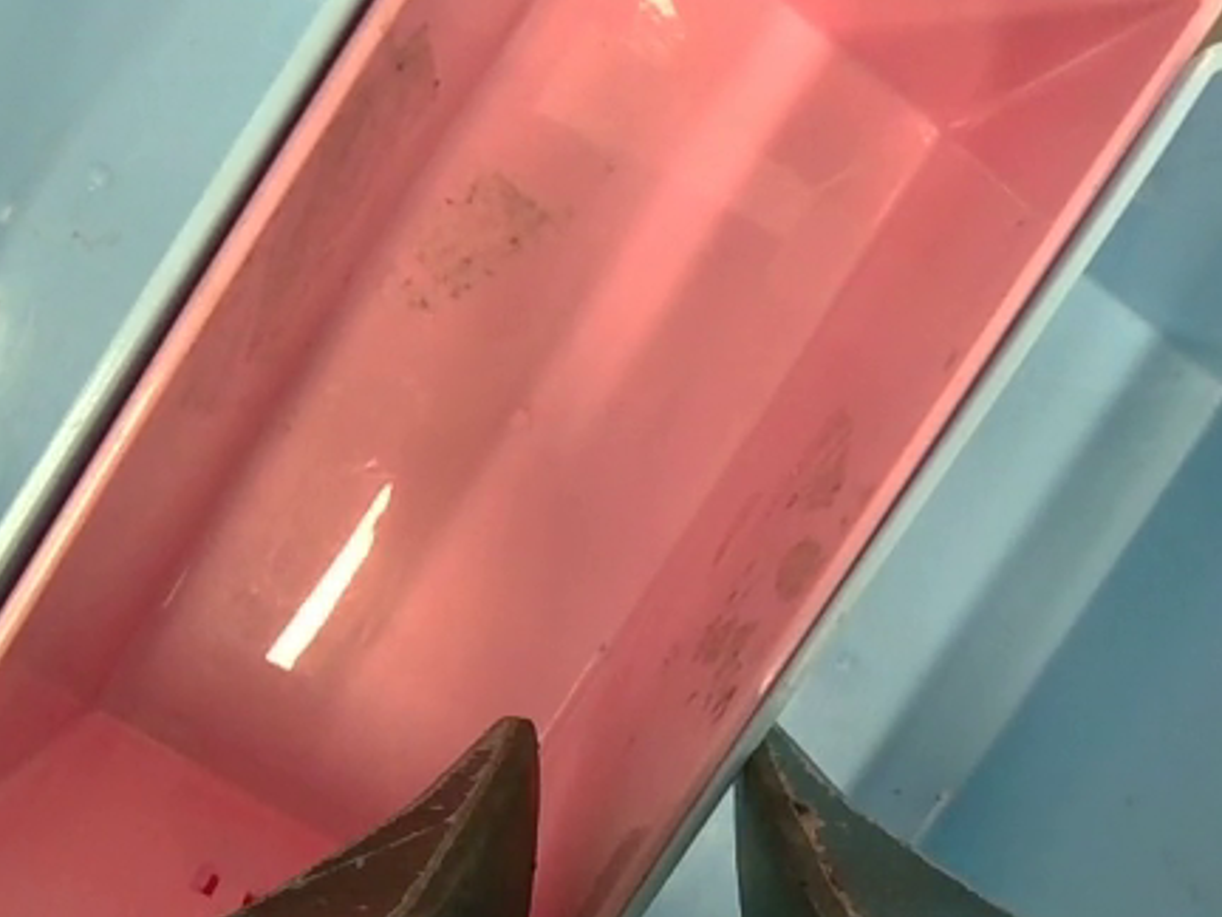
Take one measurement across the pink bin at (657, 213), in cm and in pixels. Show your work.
Real span ~ 7.6 cm
Edge pixels: (218, 254), (799, 637)
Span in the image = sqrt((799 - 218)**2 + (637 - 254)**2) = 696 px
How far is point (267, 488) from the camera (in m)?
0.186
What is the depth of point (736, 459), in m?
0.194
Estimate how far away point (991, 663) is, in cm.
21.5
